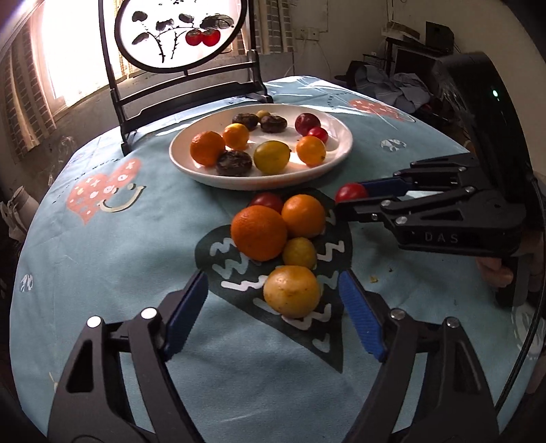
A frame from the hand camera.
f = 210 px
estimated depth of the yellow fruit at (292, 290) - 121 millimeters.
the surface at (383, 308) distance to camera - 72 millimeters.
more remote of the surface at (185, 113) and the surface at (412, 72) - The surface at (412, 72).
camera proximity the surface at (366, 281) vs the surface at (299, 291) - The surface at (299, 291).
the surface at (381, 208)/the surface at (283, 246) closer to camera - The surface at (381, 208).
